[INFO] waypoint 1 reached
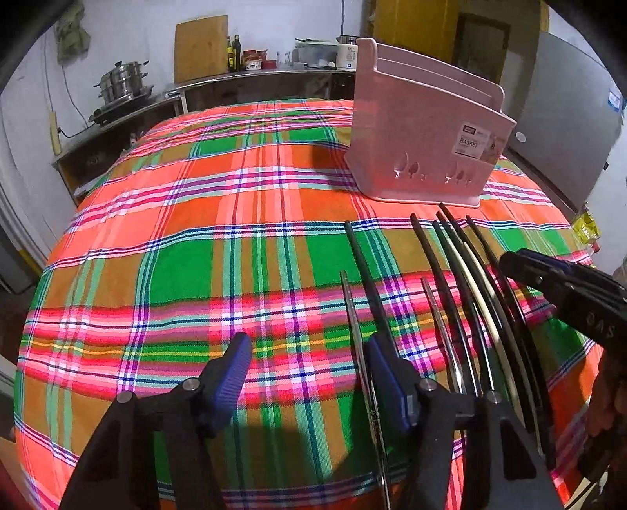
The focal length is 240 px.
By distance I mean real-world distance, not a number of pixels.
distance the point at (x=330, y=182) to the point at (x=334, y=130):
5 inches.
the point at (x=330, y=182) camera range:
8 inches.
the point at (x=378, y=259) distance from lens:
6 inches.
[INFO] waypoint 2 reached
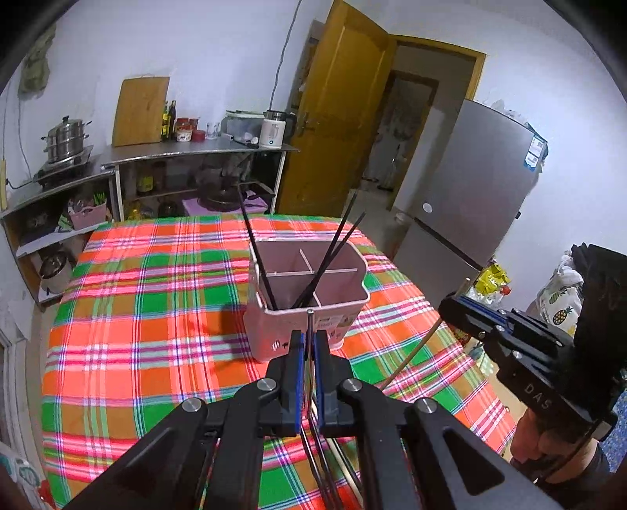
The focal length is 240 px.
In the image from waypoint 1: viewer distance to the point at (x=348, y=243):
7 inches.
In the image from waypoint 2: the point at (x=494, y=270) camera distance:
45 inches.
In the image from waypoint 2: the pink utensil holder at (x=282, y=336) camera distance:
12 inches.
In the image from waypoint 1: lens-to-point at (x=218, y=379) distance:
3 inches.
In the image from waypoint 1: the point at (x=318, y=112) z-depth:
13 inches.
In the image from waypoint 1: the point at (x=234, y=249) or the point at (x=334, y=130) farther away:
The point at (x=334, y=130).
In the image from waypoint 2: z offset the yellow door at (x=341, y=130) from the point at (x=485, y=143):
33 inches.
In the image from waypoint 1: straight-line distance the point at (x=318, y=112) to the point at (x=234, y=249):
12 inches.
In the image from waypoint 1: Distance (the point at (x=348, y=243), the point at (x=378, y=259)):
1 inch.
